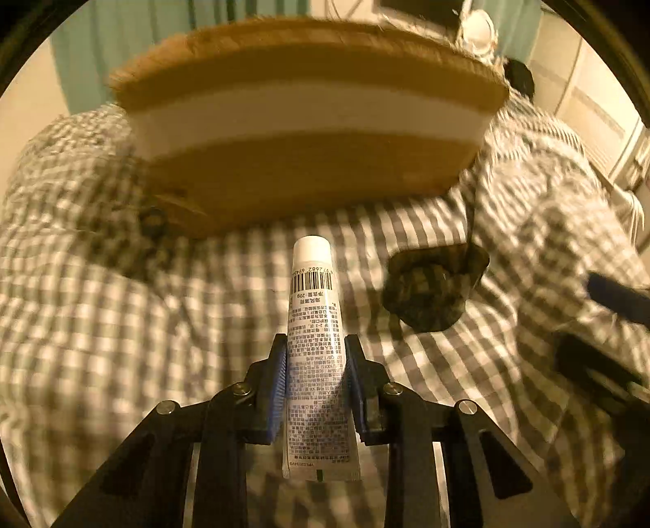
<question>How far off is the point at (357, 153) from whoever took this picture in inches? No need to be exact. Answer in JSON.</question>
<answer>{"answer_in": 6}</answer>
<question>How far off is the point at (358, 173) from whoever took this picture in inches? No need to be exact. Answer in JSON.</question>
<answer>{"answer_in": 7}</answer>
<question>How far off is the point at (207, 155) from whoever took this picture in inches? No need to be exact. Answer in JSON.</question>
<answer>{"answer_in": 5}</answer>
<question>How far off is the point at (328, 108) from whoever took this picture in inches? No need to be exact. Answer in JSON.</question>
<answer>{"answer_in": 5}</answer>
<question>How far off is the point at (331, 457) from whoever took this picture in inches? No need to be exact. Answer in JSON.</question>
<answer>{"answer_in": 3}</answer>
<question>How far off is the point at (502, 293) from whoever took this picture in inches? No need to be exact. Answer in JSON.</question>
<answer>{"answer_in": 7}</answer>
